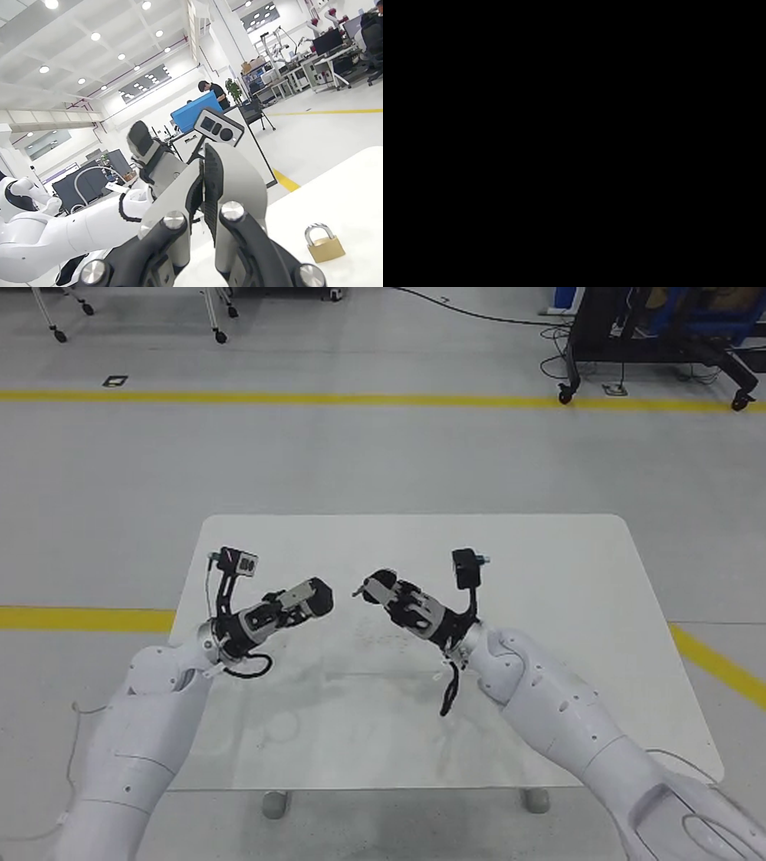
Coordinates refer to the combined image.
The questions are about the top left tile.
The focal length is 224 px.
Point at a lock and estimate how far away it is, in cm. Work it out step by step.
Pixel: (325, 242)
Opposite edges: (308, 249), (335, 235)
Size in the image = sqrt((335 - 308)^2 + (249 - 235)^2) = 30 px
Physical size ≈ 4.3 cm
Depth = focal length * physical size / size in the image = 224 * 4.3 / 30 = 32.1 cm
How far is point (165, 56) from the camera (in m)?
6.405
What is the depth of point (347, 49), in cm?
395.0
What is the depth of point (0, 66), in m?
3.710
